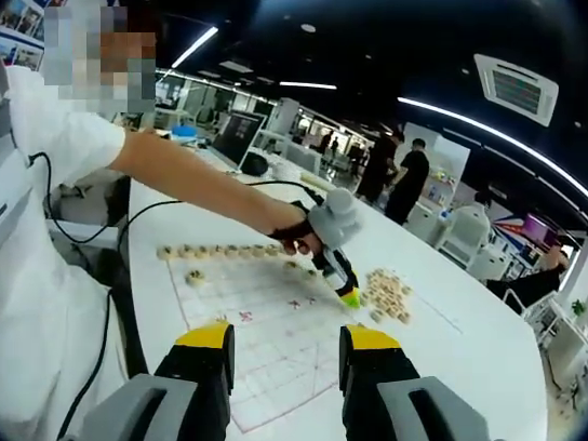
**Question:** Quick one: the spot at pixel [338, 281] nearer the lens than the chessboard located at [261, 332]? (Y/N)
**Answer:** N

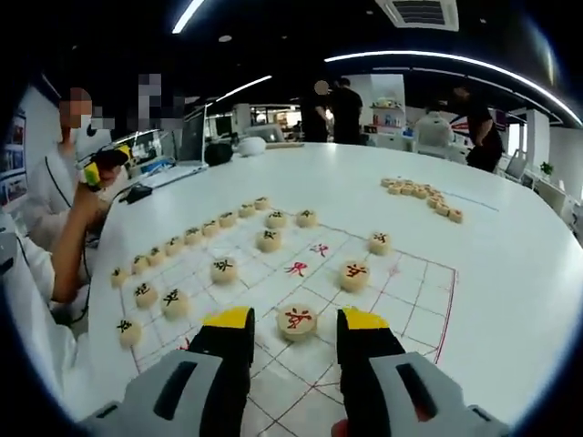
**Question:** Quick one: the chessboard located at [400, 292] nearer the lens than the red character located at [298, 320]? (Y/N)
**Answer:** N

